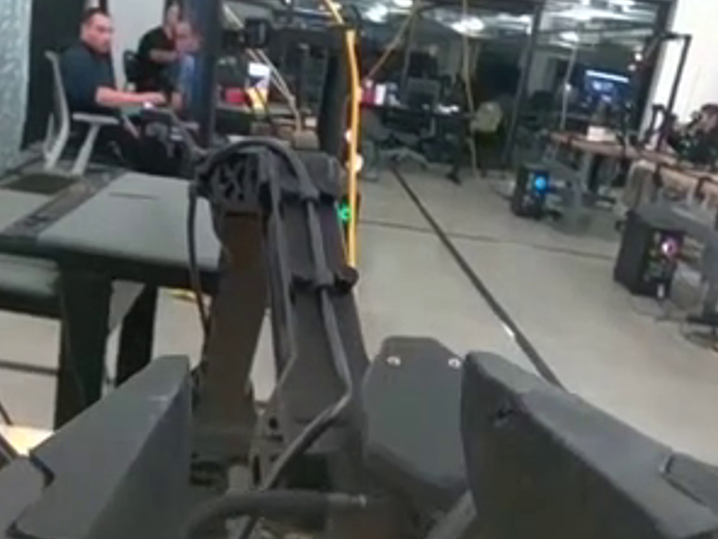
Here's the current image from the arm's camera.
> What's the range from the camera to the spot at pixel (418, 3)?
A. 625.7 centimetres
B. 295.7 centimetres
A
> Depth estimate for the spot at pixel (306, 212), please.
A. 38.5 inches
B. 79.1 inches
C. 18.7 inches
C
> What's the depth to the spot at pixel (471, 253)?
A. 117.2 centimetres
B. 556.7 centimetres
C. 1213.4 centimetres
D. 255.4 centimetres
B
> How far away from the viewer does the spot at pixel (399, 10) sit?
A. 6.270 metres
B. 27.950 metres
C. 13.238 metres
A
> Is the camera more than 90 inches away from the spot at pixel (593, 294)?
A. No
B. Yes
B
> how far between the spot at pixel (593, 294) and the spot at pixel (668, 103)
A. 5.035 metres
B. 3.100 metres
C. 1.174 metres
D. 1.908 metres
D
